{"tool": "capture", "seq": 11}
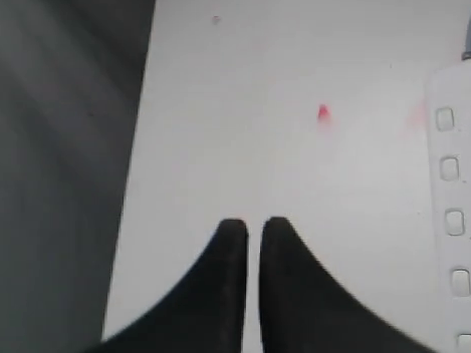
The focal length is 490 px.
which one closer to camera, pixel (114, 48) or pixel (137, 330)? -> pixel (137, 330)
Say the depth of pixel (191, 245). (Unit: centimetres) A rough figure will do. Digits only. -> 54
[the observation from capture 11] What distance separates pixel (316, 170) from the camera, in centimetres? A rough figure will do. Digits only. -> 48
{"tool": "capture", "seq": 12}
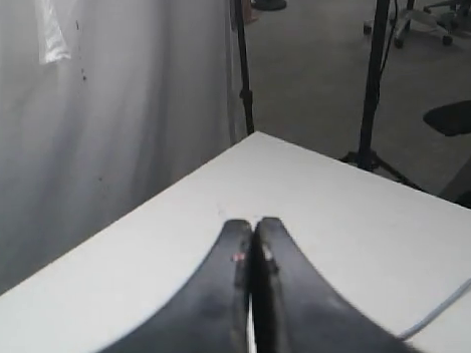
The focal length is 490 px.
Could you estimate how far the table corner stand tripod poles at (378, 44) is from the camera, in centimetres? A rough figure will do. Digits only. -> 138
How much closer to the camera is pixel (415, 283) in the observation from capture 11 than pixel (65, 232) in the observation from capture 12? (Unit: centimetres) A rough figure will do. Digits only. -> 72
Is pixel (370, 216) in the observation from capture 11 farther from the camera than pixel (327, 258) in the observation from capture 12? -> No.
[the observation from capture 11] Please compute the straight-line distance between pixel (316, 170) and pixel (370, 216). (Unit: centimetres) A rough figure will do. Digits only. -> 7
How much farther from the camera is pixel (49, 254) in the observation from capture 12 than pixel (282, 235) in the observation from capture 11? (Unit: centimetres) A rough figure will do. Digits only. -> 98
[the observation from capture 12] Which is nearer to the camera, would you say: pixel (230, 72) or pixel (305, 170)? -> pixel (305, 170)
